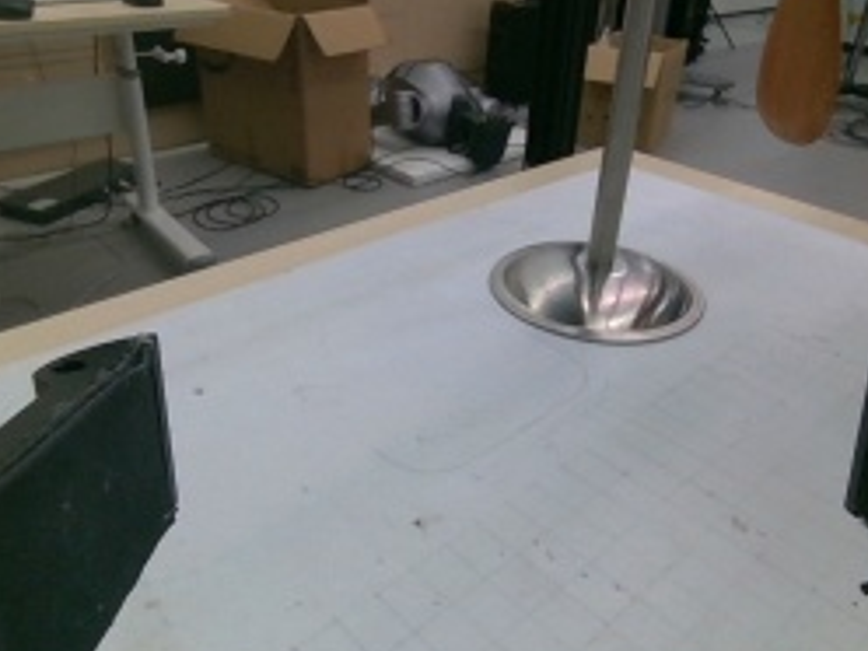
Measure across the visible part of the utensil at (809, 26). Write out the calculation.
True span ≈ 3.8 cm
Edges: (773, 20), (841, 33)
Span in pixels = sqrt((841 - 773)^2 + (33 - 20)^2) = 69 px
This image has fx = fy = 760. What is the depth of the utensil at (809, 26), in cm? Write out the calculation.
Distance = focal length * true span / span in pixels = 760 * 3.8 / 69 = 41.9 cm
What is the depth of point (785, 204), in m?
0.721
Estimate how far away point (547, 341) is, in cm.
48.1
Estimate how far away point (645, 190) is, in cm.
72.6
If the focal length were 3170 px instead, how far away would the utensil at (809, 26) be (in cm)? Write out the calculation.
Distance = focal length * true span / span in pixels = 3170 * 3.8 / 69 = 174.6 cm
